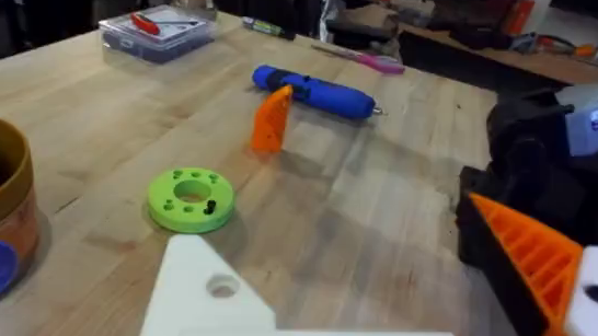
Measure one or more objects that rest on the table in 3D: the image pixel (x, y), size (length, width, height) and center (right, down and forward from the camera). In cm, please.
green round disc: [181, 200]; [8.3, 8.0, 2.2]; [-11.1, 3.4, 40.2] cm

